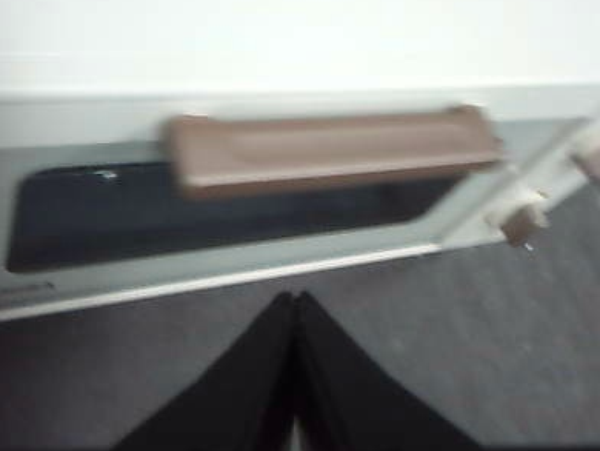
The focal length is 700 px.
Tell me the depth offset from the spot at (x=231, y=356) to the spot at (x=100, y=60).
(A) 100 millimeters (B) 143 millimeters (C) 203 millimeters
A
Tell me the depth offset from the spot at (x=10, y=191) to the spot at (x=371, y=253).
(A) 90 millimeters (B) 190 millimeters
B
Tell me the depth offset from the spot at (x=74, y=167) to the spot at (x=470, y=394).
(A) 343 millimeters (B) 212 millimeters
B
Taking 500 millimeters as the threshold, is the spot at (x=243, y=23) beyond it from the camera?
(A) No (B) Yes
A
